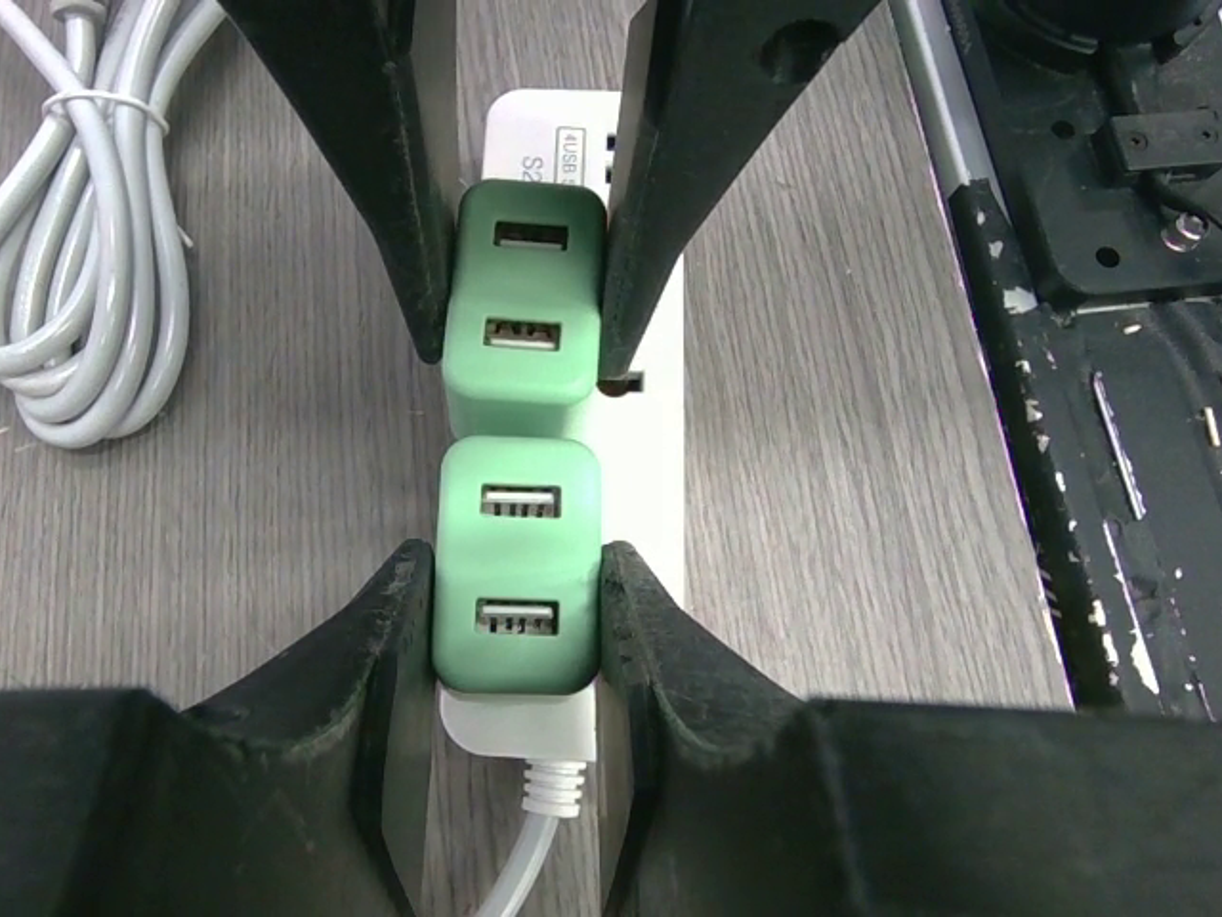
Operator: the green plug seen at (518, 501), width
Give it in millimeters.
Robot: Approximately 25mm.
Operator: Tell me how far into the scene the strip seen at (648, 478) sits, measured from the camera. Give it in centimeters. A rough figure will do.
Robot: It's about 18cm away.
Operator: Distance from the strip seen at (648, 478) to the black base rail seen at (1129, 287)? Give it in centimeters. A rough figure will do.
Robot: Around 14cm, point to point.
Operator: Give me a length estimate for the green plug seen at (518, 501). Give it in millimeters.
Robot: I'd guess 39mm.
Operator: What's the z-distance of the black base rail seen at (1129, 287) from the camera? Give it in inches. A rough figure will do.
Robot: I'd estimate 8in.
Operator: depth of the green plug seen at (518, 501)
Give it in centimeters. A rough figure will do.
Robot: That's 13cm.
